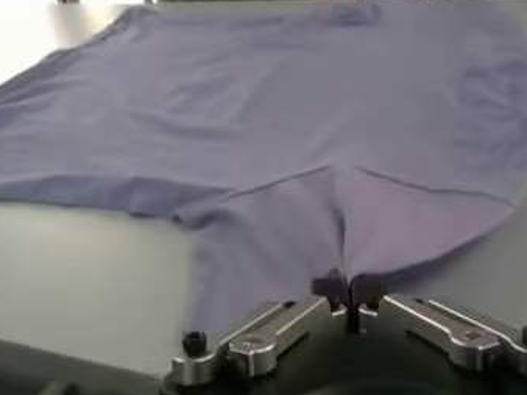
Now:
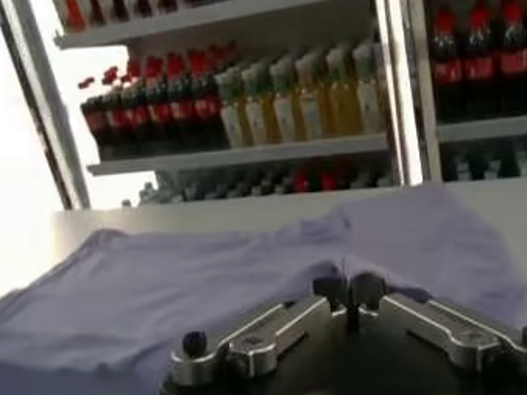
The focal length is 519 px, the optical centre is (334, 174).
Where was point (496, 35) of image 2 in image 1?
out of view
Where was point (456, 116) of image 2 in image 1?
out of view
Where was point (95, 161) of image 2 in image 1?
out of view
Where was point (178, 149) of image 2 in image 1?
out of view
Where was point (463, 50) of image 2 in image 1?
out of view
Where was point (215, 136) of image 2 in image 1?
out of view
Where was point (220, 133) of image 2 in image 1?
out of view
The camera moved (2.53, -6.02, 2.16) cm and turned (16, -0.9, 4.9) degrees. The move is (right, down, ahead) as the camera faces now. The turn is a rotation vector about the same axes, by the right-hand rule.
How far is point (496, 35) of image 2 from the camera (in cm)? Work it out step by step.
In image 1: out of view, so can't triangulate
Estimated depth ≈ 113.2 cm
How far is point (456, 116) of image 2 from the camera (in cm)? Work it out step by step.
In image 1: out of view, so can't triangulate
Estimated depth ≈ 118.1 cm
